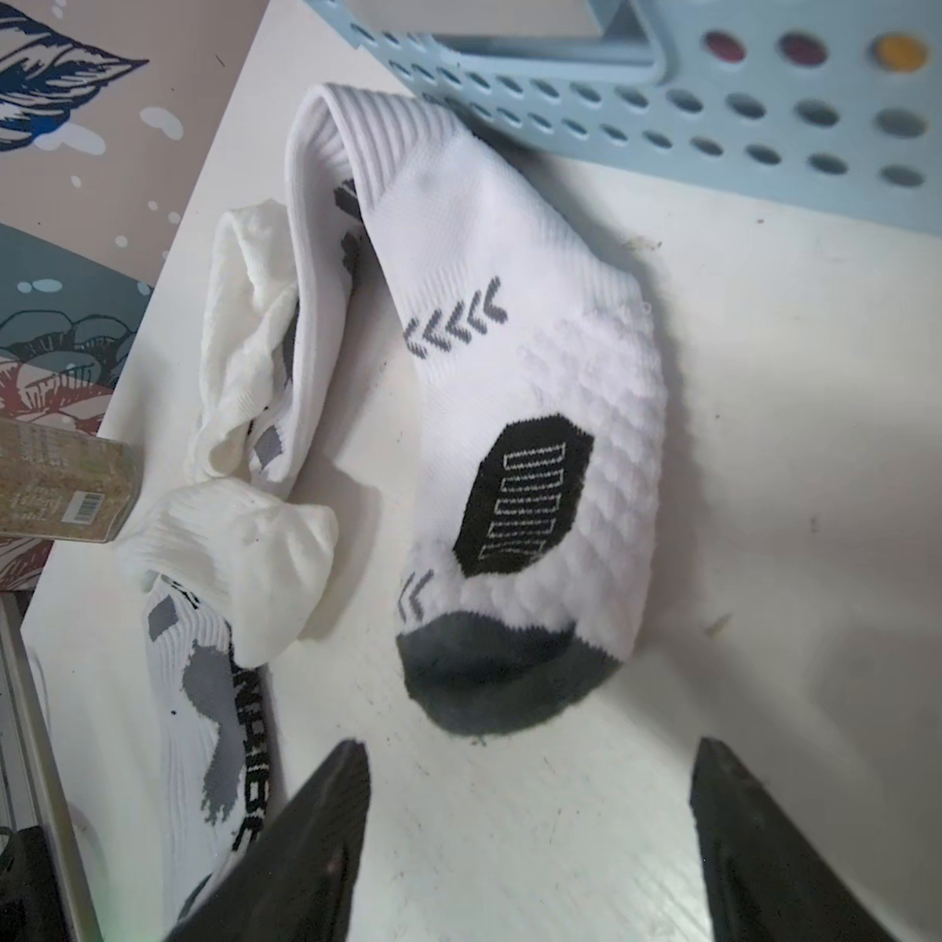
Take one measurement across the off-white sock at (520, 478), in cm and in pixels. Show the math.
Real size ≈ 17.1 cm
Edges: (398, 98), (589, 690)
Size in pixels = sqrt((589 - 398)^2 + (690 - 98)^2) = 622 px
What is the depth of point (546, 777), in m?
0.148
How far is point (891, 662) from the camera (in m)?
0.111
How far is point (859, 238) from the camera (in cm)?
13.0
